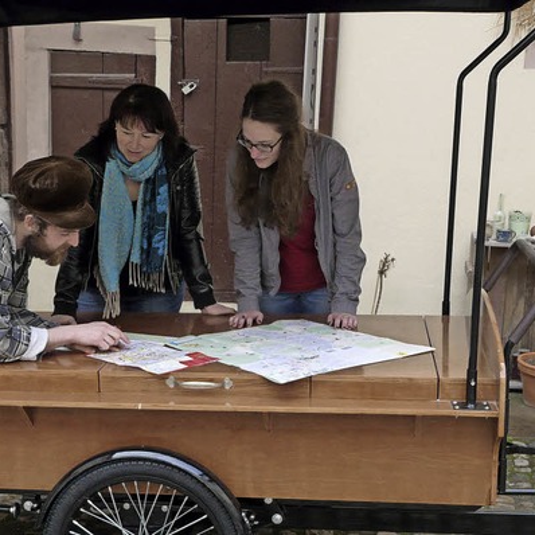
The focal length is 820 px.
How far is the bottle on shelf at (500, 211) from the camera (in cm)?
486.7
